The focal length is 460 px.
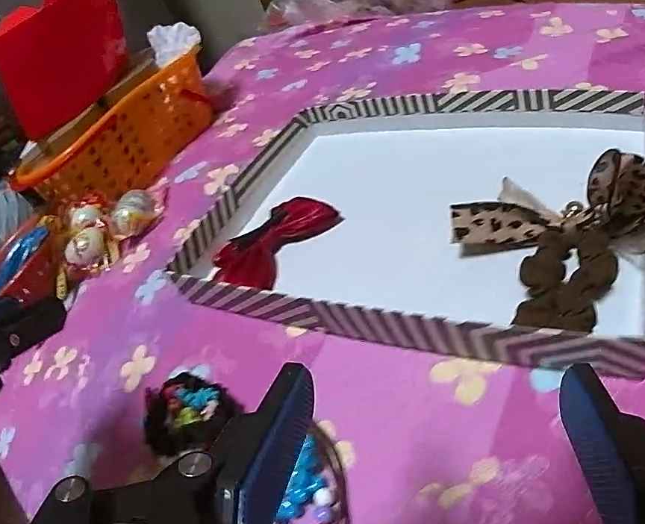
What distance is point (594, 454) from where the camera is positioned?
7.7cm

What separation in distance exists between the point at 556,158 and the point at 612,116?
6.2 cm

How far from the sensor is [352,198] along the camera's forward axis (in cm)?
36.8

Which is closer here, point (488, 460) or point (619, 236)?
point (488, 460)

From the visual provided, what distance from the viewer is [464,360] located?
0.751ft

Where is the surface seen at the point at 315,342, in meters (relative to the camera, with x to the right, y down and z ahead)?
(-0.005, 0.049, 0.283)

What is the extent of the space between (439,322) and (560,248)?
0.086 metres

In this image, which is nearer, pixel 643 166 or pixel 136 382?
pixel 643 166

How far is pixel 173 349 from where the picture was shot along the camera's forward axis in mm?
333

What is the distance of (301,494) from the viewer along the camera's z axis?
20.2 centimetres

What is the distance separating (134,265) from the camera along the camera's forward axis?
452 millimetres

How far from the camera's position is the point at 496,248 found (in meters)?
0.270

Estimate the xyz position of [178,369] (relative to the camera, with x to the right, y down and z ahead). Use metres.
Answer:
(-0.107, 0.076, 0.317)

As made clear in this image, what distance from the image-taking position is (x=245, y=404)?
0.270m

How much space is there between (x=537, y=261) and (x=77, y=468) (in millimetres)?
349

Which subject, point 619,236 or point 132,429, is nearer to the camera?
point 619,236

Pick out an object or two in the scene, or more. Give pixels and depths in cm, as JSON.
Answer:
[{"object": "leopard-print bow", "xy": [564, 218], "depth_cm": 24.0}]

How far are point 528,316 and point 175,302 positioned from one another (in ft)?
0.915
